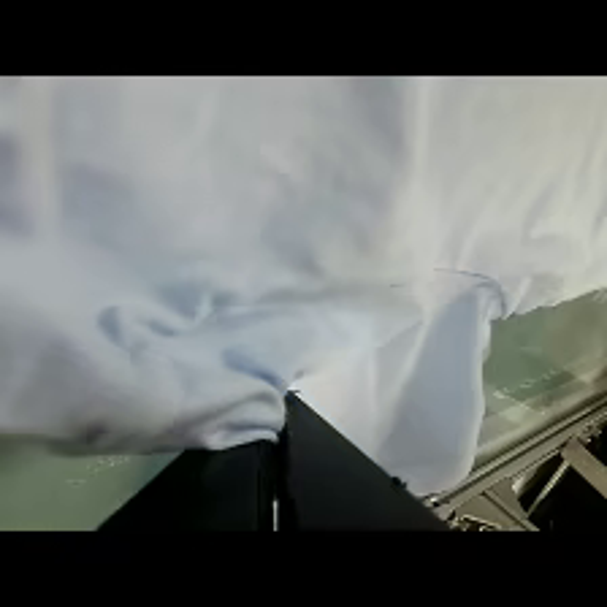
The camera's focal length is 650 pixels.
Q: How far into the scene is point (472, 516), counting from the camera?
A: approx. 46.7 centimetres
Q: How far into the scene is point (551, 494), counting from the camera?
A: approx. 60.7 centimetres
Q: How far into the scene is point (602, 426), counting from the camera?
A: approx. 56.7 centimetres
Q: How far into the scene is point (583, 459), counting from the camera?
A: approx. 55.6 centimetres
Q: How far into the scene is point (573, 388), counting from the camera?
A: approx. 46.6 centimetres
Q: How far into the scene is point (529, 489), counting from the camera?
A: approx. 58.1 centimetres
